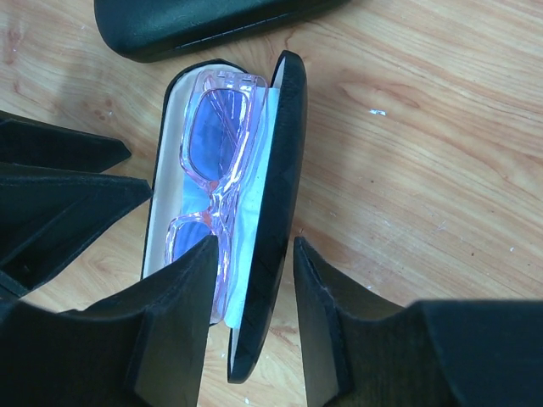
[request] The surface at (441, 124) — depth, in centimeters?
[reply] 19 cm
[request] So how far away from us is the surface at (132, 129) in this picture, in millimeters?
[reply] 226 mm
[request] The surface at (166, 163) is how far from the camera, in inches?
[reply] 8 in
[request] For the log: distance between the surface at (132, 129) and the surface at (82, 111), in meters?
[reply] 0.04 m
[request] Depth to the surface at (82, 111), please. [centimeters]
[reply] 23 cm
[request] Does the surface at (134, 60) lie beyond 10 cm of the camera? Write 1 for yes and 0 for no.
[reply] 1
